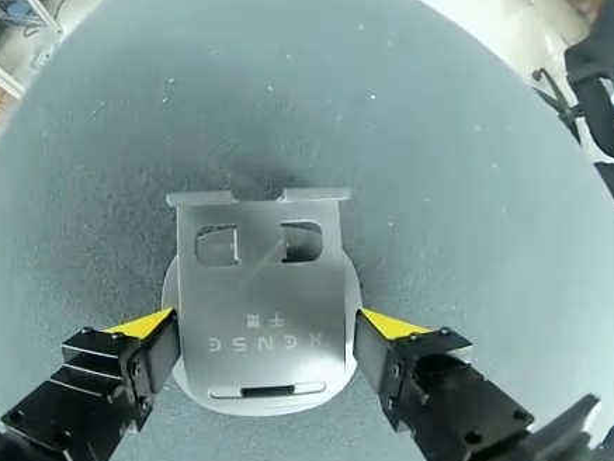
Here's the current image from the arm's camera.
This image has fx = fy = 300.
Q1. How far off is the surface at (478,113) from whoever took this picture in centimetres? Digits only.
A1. 15.3

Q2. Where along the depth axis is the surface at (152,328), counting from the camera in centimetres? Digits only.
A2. 8.2

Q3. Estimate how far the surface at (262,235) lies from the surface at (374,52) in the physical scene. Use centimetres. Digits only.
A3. 12.3

